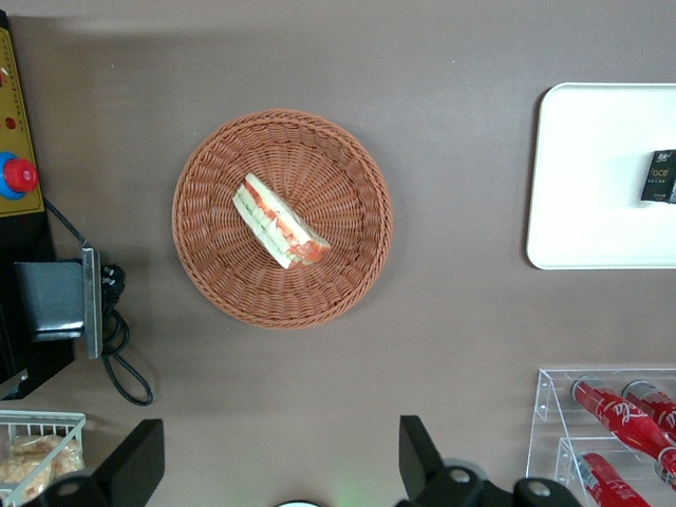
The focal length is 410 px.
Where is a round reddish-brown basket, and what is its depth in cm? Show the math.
Position in the image: (210, 264)
Edges: (172, 219), (393, 219)
Apparent size = 393 − 172 = 221 px
True size ≈ 29.5 cm
Depth = focal length × true size / apparent size = 410 × 29.5 / 221 = 54.7 cm
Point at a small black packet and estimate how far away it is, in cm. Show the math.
Position in the image: (659, 176)
Edges: (658, 151), (658, 201)
Apparent size = 201 − 151 = 50 px
True size ≈ 7.3 cm
Depth = focal length × true size / apparent size = 410 × 7.3 / 50 = 59.9 cm
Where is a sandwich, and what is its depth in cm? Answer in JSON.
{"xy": [278, 222], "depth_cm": 51.7}
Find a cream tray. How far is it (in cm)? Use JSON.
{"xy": [592, 179], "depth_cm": 60.2}
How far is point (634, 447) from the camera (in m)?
0.550
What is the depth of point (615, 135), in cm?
59.0
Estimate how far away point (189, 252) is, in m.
0.559
